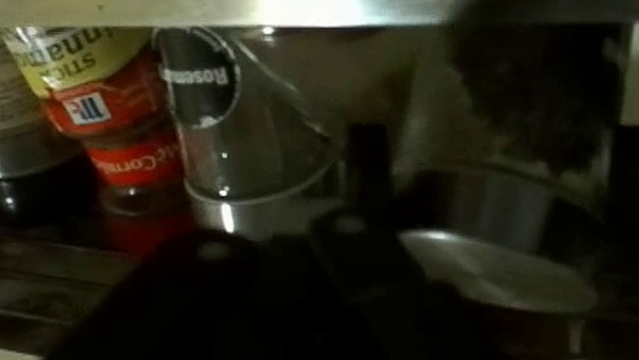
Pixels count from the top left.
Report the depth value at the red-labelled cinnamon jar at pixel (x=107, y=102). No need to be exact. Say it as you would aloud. Twenty-five centimetres.
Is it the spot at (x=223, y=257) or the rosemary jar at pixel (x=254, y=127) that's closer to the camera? The spot at (x=223, y=257).
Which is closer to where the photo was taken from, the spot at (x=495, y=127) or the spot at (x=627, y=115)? The spot at (x=495, y=127).
